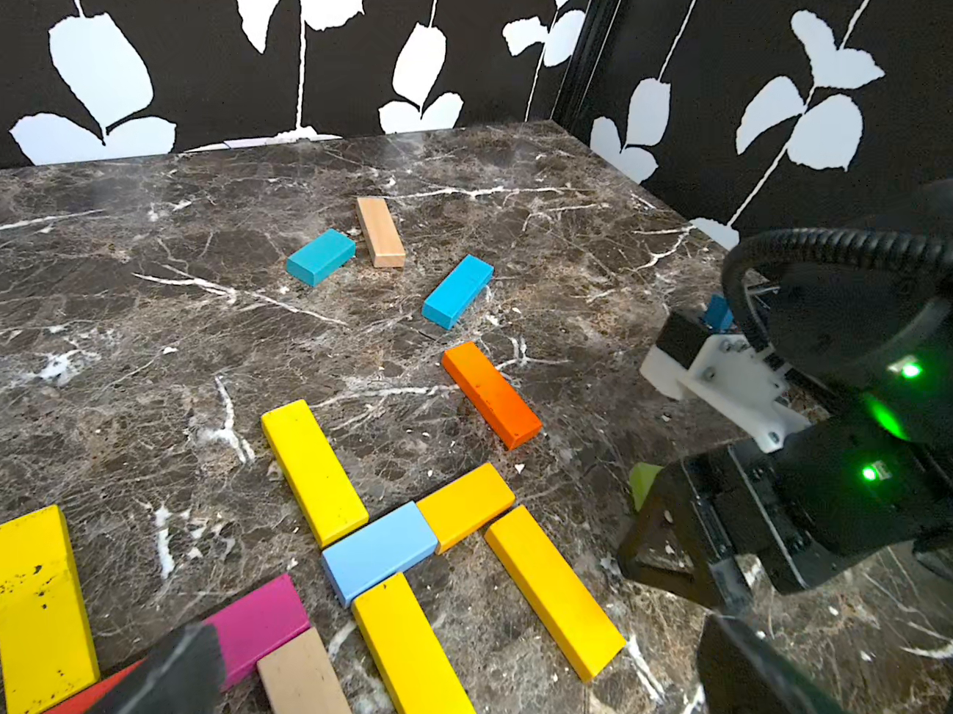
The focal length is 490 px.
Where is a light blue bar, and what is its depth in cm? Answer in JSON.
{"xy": [393, 543], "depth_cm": 28.2}
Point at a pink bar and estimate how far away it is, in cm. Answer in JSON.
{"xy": [266, 616], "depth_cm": 24.4}
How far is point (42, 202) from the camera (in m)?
0.420
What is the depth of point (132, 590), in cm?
25.1
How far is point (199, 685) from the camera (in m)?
0.088
